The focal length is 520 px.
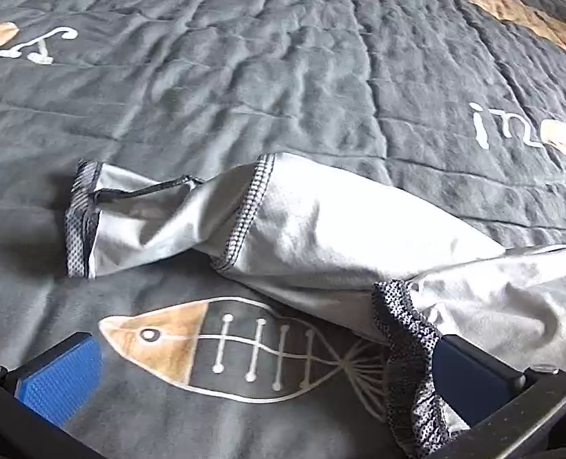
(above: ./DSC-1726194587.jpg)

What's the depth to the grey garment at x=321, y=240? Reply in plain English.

It's roughly 23.9cm from the lens.

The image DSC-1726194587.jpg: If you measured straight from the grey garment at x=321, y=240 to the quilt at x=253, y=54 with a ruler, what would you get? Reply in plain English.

My estimate is 26.3cm.

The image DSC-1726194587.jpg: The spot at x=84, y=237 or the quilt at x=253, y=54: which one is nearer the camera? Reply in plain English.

I'd say the spot at x=84, y=237.

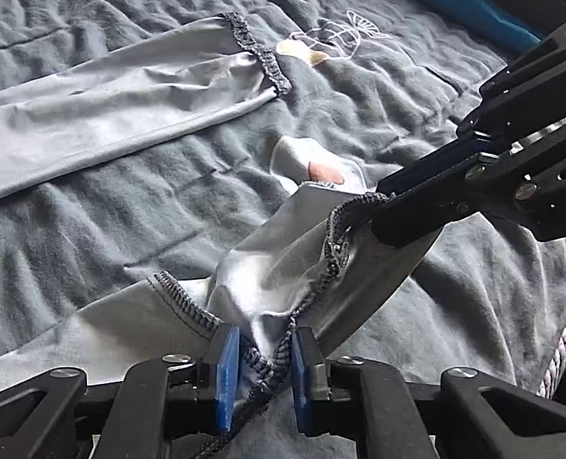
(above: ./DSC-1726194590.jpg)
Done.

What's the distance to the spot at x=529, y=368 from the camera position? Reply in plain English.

Roughly 25.7cm.

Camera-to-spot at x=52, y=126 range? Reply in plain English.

About 28.0cm.

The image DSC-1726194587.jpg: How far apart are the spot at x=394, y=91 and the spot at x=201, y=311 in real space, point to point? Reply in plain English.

Close to 28.9cm.

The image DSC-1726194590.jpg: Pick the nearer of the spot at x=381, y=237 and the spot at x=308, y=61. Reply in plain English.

The spot at x=381, y=237 is closer to the camera.

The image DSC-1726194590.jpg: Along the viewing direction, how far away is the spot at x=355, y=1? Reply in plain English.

Approximately 48.7cm.

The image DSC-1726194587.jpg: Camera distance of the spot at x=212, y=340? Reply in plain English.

It's roughly 23.6cm from the lens.

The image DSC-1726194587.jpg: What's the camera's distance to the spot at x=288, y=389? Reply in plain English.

22.6cm or so.

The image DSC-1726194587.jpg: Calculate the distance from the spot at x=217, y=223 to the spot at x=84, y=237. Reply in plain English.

Straight line: 6.8cm.

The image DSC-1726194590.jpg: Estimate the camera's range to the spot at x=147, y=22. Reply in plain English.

Estimated at 39.9cm.

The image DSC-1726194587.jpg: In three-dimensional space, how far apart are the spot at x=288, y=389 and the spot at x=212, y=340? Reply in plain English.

About 4.2cm.

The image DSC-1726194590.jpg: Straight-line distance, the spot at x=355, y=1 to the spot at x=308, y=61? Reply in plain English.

Roughly 14.5cm in a straight line.

